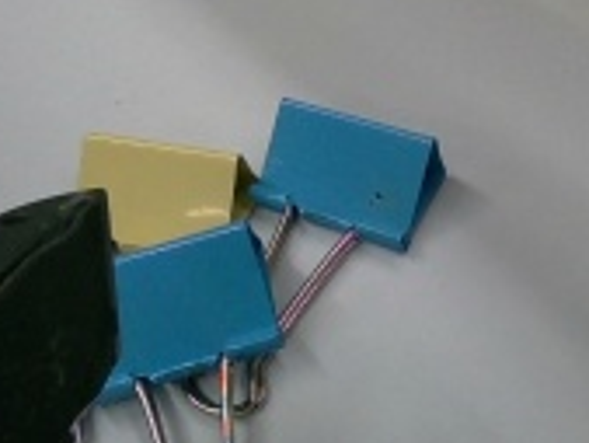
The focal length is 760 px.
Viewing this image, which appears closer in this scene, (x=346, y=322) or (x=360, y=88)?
(x=346, y=322)

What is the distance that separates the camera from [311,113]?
0.19 m

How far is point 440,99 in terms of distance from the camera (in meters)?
0.21

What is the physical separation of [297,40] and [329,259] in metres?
0.09

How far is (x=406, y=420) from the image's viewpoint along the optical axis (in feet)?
0.51

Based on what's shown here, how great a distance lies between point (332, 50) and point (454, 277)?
0.09 meters

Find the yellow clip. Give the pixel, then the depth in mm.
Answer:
(158,190), 187 mm

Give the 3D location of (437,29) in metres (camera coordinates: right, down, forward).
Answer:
(0.045, -0.060, 0.228)

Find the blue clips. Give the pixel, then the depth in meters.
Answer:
(196,308), 0.162 meters

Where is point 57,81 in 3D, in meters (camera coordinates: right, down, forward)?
(-0.072, -0.044, 0.246)

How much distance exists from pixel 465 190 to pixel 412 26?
0.07 meters

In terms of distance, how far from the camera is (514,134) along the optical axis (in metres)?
0.20

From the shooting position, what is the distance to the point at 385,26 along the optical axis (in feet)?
0.77

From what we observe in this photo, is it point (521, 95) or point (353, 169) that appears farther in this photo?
point (521, 95)

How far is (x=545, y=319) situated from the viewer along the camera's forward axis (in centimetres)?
16.2

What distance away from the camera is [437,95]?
0.21 meters

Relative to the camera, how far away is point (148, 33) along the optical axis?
25.3cm

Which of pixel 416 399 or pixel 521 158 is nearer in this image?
pixel 416 399
